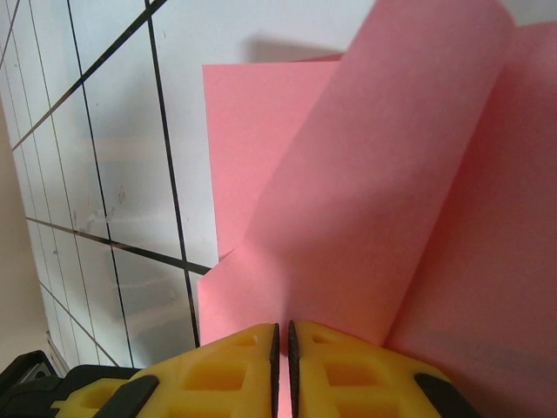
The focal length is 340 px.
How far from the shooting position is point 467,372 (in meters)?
0.065

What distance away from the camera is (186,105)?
0.122m

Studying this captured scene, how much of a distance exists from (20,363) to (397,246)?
0.176 meters

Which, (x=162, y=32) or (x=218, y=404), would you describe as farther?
(x=162, y=32)

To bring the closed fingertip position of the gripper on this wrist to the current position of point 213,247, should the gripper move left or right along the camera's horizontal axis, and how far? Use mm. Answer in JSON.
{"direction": "left", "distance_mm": 25}

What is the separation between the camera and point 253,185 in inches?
3.84

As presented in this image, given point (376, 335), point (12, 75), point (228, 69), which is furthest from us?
point (12, 75)

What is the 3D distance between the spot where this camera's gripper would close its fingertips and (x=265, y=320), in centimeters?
1.0

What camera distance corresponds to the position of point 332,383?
7.0 centimetres

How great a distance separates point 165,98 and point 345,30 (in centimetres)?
8.4

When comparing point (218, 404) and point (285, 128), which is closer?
point (218, 404)

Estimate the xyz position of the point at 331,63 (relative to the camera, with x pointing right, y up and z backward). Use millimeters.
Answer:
(11, 32, -74)

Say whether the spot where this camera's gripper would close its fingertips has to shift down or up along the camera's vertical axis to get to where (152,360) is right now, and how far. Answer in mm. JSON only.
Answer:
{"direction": "down", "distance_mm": 50}

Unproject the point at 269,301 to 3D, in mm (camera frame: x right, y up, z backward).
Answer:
(-3, -25, -98)

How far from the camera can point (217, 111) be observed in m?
0.103

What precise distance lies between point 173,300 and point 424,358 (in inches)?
4.71

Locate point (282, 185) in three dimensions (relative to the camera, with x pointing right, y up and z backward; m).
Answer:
(0.001, 0.007, -0.088)

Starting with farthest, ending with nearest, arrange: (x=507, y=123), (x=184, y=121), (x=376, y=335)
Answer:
(x=184, y=121), (x=376, y=335), (x=507, y=123)

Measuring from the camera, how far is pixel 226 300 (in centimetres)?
11.9

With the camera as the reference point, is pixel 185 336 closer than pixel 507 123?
No

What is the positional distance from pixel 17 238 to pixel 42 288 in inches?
3.61

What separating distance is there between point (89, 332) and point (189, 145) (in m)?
0.274

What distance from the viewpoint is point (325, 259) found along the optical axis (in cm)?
8.1

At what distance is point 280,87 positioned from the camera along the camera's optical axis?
84 mm

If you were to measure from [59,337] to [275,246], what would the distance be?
0.510m

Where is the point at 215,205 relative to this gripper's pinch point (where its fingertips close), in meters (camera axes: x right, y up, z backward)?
(-0.023, 0.037, -0.024)

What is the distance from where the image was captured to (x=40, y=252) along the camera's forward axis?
1.518 feet
